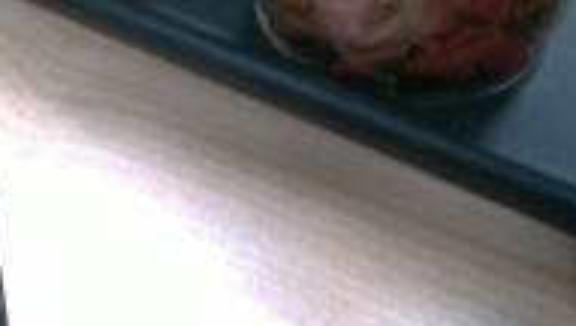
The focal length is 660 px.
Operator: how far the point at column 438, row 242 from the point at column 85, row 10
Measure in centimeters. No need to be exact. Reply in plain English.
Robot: Approximately 8 cm.
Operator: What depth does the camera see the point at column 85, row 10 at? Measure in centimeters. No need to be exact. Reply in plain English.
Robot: Maybe 13 cm.
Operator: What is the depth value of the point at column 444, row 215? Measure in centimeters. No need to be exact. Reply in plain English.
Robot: Close to 12 cm.
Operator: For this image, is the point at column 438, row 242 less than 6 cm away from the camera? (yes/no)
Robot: No.
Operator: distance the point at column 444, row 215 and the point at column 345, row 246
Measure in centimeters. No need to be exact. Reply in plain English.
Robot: About 2 cm apart.
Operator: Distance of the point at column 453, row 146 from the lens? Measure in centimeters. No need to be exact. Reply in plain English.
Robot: Somewhere near 12 cm.
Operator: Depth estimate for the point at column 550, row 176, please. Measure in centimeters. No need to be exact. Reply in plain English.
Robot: About 11 cm from the camera.
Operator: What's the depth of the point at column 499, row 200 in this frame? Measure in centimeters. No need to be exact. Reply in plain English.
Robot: 12 cm or so.
